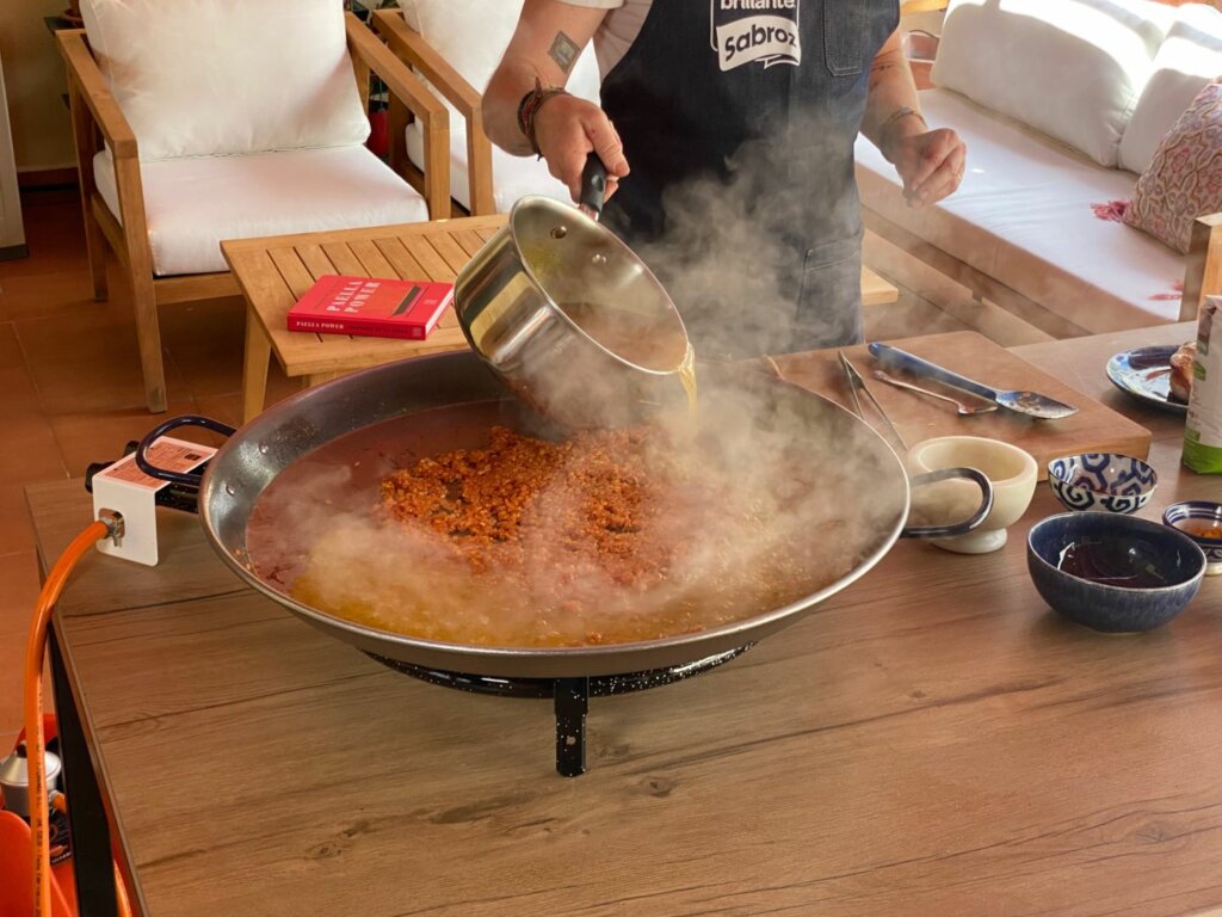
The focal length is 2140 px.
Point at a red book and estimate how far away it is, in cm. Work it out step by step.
Pixel: (371, 307)
Edges: (289, 309), (450, 302)
Apparent size = sqrt((450 - 289)**2 + (309 - 302)**2) = 161 px
Real size ~ 24.0 cm
Distance from the camera = focal length * real size / apparent size = 2140 * 24.0 / 161 = 319.0 cm
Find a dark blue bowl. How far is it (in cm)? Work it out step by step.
Pixel: (1114, 570)
Edges: (1026, 555), (1201, 583)
Apparent size = sqrt((1201 - 1026)**2 + (583 - 555)**2) = 177 px
Real size ~ 15.6 cm
Distance from the camera = focal length * real size / apparent size = 2140 * 15.6 / 177 = 188.6 cm
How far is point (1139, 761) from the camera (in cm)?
172.6
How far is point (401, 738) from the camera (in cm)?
173.7
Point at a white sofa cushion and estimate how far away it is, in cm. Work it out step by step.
Pixel: (258, 199)
Edges: (113, 211), (414, 190)
Apparent size = sqrt((414 - 113)**2 + (211 - 190)**2) = 302 px
Real size ~ 55.9 cm
Distance from the camera = focal length * real size / apparent size = 2140 * 55.9 / 302 = 396.1 cm
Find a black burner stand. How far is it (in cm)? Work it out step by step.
Pixel: (563, 695)
Edges: (369, 654), (751, 647)
Apparent size = sqrt((751 - 369)**2 + (654 - 647)**2) = 382 px
Real size ~ 30.8 cm
Distance from the camera = focal length * real size / apparent size = 2140 * 30.8 / 382 = 172.5 cm
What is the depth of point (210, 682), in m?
1.784
